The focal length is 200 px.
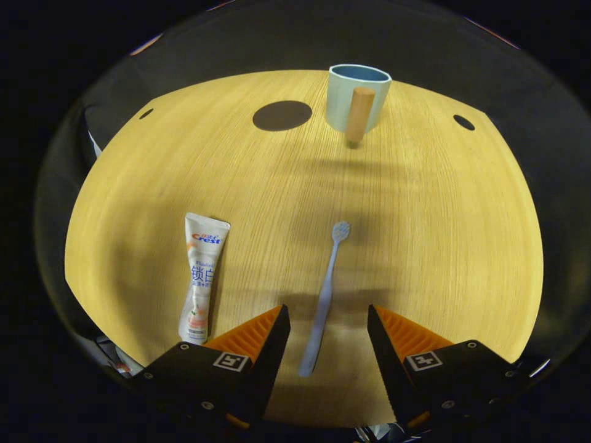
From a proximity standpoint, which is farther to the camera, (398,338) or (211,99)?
(211,99)

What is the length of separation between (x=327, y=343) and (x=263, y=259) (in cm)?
11.0

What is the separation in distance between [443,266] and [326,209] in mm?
147

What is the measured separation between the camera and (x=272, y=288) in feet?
0.57

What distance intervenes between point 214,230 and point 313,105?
0.29 metres

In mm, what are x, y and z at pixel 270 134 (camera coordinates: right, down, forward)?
(-41, -144, 263)

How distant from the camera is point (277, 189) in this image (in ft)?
0.71

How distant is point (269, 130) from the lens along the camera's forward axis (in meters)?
0.27

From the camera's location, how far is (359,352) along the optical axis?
0.14 m

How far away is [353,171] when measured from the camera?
22.2 cm

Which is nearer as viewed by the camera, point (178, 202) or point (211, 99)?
point (178, 202)

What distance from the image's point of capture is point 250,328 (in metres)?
0.11

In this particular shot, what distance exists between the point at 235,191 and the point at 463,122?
507 millimetres

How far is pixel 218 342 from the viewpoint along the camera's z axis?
8.8cm

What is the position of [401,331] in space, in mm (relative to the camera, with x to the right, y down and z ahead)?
(62, 78, 90)

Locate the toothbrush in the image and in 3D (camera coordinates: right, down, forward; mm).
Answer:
(324, 301), at (24, 83, 164)

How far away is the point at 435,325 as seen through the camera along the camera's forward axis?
0.14 meters

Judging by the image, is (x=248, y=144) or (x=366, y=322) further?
(x=248, y=144)
